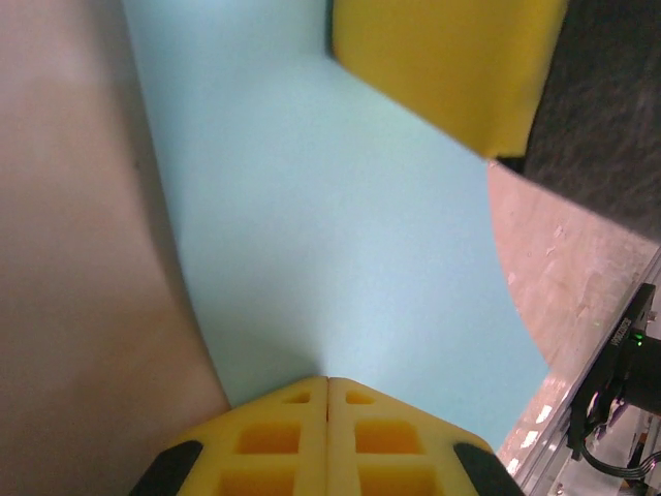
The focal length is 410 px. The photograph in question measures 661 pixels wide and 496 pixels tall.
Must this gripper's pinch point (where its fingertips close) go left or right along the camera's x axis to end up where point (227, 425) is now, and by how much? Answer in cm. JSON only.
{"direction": "left", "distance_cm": 1.7}

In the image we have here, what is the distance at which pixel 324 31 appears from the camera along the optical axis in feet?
0.237

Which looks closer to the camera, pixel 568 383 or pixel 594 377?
pixel 568 383

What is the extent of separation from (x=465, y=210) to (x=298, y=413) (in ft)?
0.259

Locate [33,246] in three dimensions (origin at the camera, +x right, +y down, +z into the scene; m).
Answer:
(-0.036, -0.001, 0.050)

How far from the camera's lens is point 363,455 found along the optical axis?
61 millimetres

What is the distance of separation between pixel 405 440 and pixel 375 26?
0.230 ft

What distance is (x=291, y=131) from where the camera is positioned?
0.238 feet

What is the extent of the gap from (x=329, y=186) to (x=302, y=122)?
1.4 cm

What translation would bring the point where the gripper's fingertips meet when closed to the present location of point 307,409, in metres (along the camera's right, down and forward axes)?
(-0.004, -0.005, -0.019)

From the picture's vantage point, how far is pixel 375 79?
67 millimetres

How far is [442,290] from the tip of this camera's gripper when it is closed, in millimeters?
50

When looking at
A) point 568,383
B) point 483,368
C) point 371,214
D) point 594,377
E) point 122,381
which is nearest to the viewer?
point 122,381

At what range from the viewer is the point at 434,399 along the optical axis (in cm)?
13.6

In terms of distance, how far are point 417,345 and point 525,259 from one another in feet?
0.247

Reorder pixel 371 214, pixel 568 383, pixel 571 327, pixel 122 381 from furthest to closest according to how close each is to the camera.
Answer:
pixel 568 383 > pixel 571 327 > pixel 371 214 > pixel 122 381

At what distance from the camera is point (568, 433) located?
310 millimetres

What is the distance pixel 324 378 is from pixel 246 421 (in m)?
0.023

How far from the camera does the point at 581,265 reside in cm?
22.9

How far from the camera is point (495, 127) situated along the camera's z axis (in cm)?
5.4

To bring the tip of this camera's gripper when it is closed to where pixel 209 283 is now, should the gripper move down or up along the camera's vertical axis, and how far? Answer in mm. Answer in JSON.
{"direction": "up", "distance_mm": 29}

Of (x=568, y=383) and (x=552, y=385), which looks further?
(x=568, y=383)

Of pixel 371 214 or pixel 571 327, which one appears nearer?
pixel 371 214

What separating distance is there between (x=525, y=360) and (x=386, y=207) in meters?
0.145

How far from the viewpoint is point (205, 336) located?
7.0 centimetres

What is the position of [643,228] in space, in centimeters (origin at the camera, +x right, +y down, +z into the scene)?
(4.4, -0.3, 5.6)

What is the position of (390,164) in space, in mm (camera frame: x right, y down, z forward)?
(15, -20, 93)
